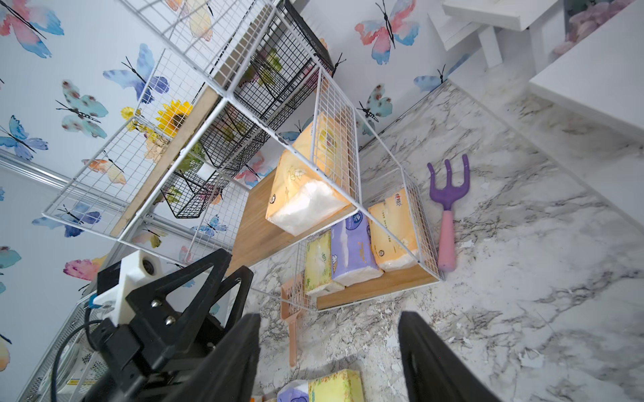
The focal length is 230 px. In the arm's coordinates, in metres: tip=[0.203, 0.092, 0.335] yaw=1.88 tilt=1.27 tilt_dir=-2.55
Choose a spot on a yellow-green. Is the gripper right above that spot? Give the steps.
Yellow-green: at (319, 261)
Going straight down, the gripper lands at: (502, 379)
Offset right in the image ≈ -0.267 m
Offset up in the image ≈ 0.212 m
Image right, in the arm's axes = (cos(yaw), sin(yaw)) = (cos(1.88), sin(1.88)) = (-0.304, 0.953)
Image up, in the arm's axes = (-sin(yaw), cos(yaw)) = (-0.953, -0.304)
Move = offset right × image right + offset up × image up = -0.267 × (-0.304, 0.953) + 0.212 × (-0.953, -0.304) = (-0.121, -0.319) m
Goal = tip + move = (0.203, 0.092) + (-0.121, -0.319) = (0.082, -0.227) m
Distance to move = √((-0.121)² + (-0.319)²) = 0.341 m
Lined up (within 0.02 m)? 0.341 ≥ 0.02, so no
